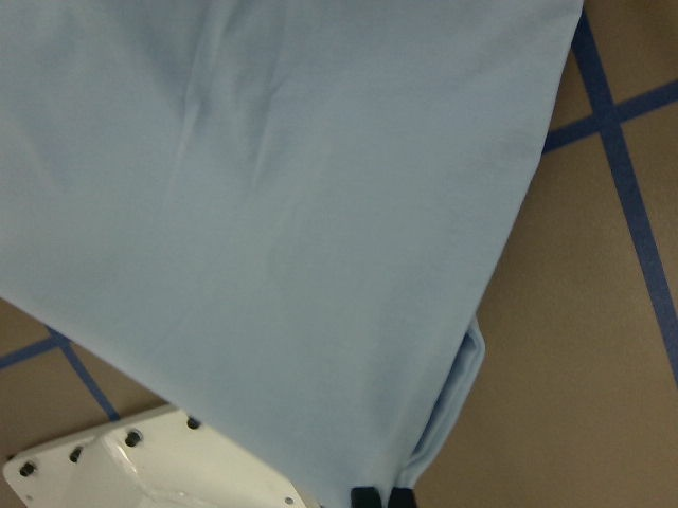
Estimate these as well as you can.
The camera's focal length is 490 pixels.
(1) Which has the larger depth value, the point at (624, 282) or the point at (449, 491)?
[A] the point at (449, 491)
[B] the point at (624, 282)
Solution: [A]
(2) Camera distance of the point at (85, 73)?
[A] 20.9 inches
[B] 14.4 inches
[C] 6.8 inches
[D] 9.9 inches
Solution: [D]
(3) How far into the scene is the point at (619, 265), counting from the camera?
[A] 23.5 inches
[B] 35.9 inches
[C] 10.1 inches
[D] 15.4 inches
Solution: [C]
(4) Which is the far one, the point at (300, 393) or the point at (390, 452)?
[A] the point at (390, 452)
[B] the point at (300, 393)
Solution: [B]
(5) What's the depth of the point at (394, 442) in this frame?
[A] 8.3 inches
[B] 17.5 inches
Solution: [A]
